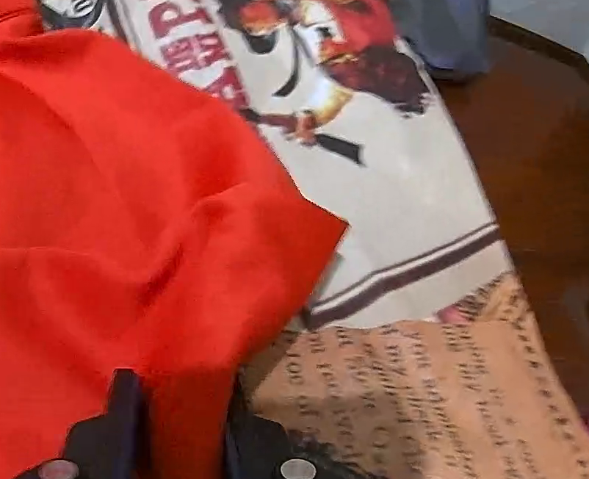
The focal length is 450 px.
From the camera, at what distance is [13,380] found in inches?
3.83

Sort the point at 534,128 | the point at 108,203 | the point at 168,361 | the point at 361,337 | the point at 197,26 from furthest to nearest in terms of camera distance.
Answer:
1. the point at 534,128
2. the point at 197,26
3. the point at 361,337
4. the point at 108,203
5. the point at 168,361

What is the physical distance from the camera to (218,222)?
0.14 metres

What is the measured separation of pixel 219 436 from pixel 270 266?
0.195 ft

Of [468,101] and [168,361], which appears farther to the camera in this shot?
[468,101]

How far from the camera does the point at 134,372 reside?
0.10m

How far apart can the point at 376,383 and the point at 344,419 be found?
0.069ft

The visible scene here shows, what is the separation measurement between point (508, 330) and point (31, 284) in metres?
0.21

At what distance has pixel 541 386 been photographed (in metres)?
0.18

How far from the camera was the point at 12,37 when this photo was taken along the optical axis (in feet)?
0.56

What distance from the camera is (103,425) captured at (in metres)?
0.08

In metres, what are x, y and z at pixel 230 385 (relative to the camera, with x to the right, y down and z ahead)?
(-0.014, 0.033, 0.099)

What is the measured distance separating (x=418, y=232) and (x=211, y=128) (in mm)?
118

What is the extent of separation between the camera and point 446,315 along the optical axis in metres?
0.20

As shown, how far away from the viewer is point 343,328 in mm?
174

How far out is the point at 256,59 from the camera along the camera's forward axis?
24.8 centimetres

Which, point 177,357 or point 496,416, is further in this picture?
point 496,416

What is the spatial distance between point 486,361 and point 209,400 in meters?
0.14

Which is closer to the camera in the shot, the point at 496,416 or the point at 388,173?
the point at 496,416

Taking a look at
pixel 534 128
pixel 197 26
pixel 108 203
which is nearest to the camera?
pixel 108 203

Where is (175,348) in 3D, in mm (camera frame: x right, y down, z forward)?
(-29, 27, 108)

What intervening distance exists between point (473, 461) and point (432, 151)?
0.18m

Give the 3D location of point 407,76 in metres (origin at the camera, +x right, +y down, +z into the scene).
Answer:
(0.082, -0.109, 0.289)
